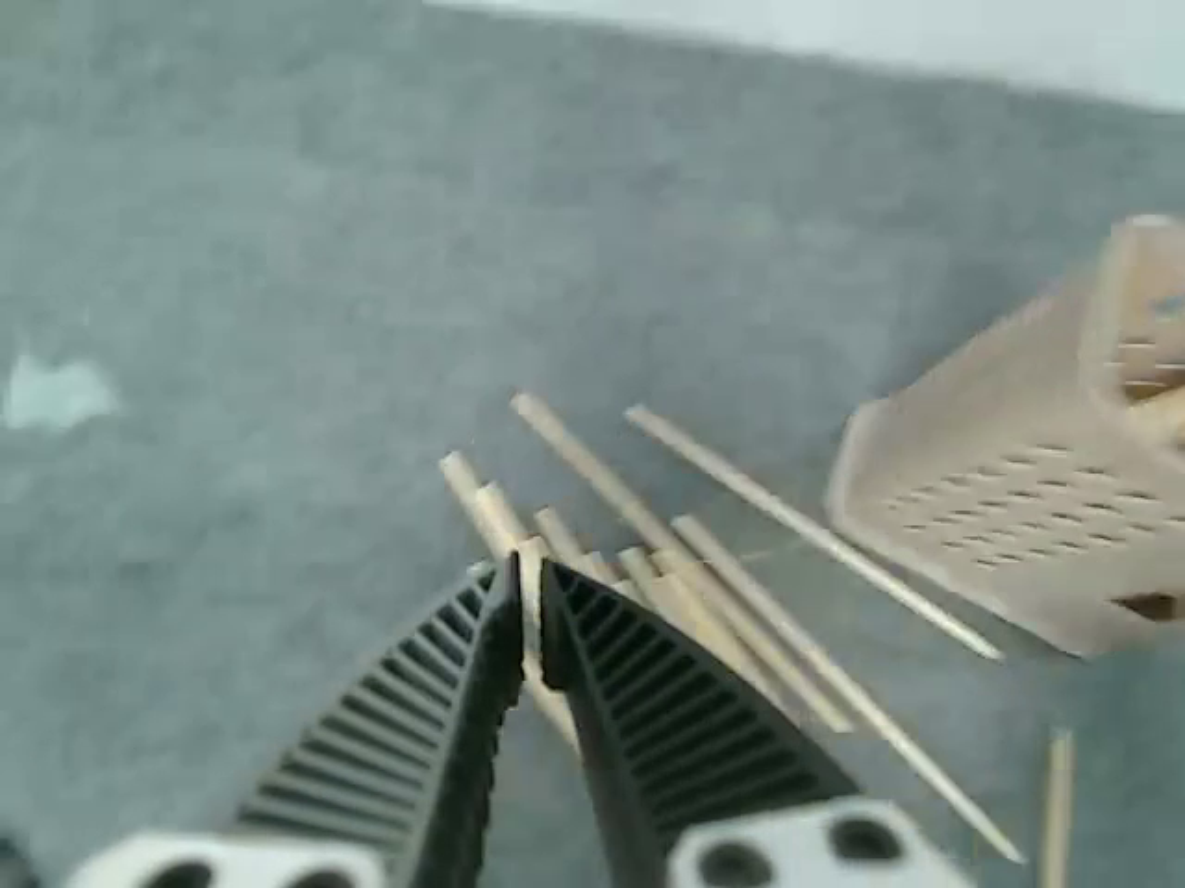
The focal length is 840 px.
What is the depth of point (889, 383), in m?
0.343
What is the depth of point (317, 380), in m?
0.301
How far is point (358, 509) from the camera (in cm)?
29.7
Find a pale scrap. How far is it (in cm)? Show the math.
Location: (56, 389)
Opposite edges: (58, 432), (62, 364)
Size in pixels = sqrt((62 - 58)^2 + (432 - 364)^2) = 68 px
Real size ≈ 2.3 cm
Depth = focal length * real size / size in pixels = 840 * 2.3 / 68 = 28.4 cm
